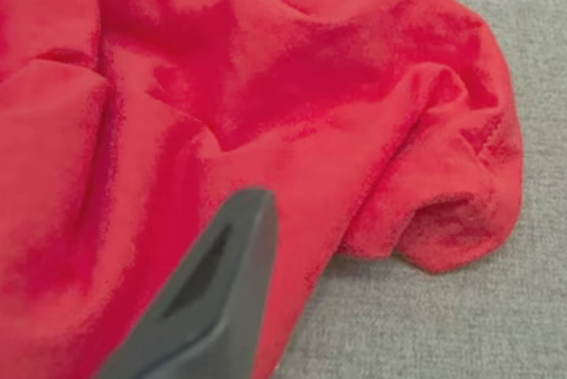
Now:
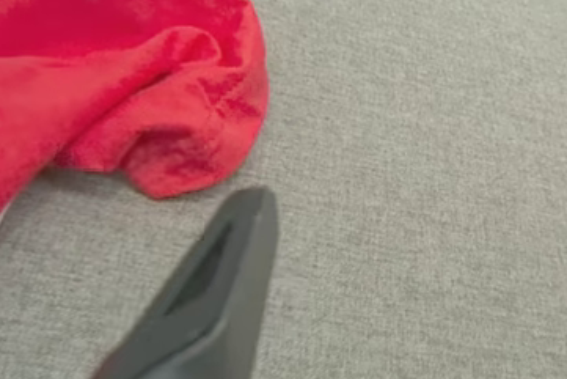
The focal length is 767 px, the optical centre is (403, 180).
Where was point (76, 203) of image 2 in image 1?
[354, 291]
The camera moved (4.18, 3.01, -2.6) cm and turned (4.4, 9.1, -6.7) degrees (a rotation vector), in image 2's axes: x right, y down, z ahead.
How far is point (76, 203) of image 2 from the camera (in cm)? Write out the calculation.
In image 1: (354, 291)
Lens distortion: small
Corrected for the turn = (354, 291) rotated by (-4.4, -9.1, 6.7) degrees = (211, 341)
Shift in y = 341 - 203 = 138 px
Pixels from centre = 341 - 180 = 161 px
Depth = (focal length * move down - pixels from centre * move ahead) / shift = (767 * 3.01 - 161 * (-2.6)) / 138 = (2308.67 - (-418.6)) / 138 = 2727.27 / 138 = 19.8 cm
